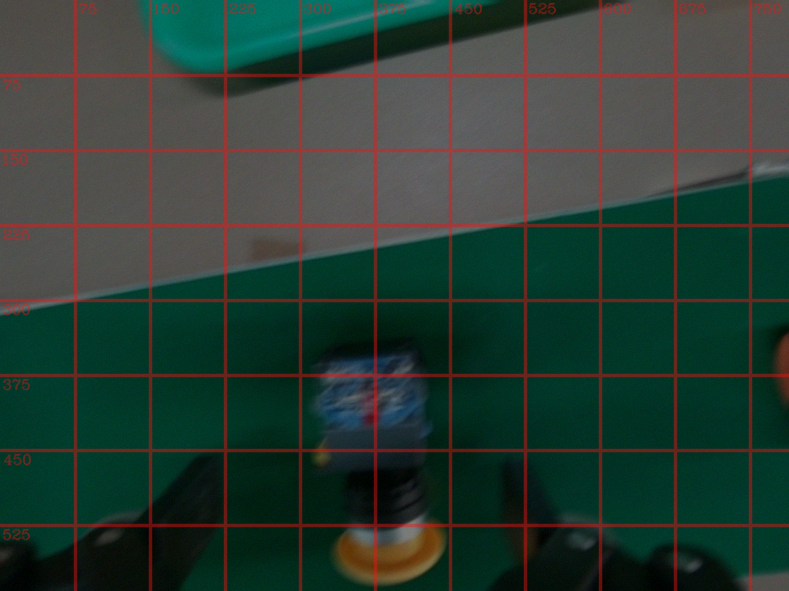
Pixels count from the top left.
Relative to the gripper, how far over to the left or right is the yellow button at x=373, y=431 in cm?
Right 0.3 centimetres.

